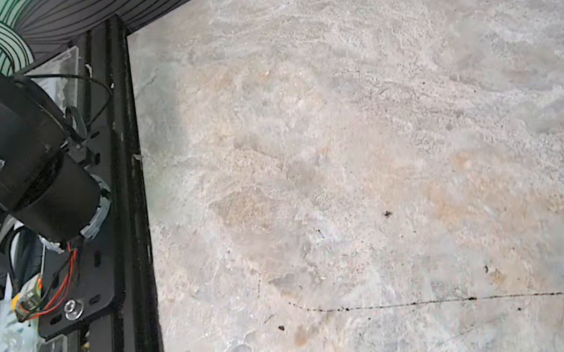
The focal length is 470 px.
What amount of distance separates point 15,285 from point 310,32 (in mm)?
348

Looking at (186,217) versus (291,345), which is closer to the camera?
(291,345)

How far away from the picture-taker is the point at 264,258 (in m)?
0.351

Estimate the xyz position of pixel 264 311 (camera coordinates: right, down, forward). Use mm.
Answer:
(-12, 86, 329)

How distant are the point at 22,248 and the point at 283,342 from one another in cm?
28.0

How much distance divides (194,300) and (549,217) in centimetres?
24.2

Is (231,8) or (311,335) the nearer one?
(311,335)

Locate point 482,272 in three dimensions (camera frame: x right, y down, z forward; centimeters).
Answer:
(12.0, 5.3, 29.0)

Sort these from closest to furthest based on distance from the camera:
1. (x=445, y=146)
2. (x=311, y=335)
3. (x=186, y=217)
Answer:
(x=311, y=335) < (x=445, y=146) < (x=186, y=217)

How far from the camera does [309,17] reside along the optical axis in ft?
1.592

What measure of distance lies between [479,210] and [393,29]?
0.624ft

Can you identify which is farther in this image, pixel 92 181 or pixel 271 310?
pixel 92 181

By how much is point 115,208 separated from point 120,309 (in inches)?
3.45

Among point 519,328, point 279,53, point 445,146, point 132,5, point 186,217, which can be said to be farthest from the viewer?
point 132,5

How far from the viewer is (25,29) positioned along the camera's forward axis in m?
0.619

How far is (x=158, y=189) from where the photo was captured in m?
0.429

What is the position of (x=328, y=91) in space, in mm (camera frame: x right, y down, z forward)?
(41, -70, 418)

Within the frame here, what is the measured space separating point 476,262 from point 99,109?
40.8 cm

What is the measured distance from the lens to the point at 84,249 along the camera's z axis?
40.4 centimetres

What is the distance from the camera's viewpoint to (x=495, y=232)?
30.0 cm

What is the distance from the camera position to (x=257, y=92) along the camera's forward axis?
45.2 centimetres

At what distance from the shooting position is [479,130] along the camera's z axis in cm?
34.2

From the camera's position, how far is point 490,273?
0.288 m
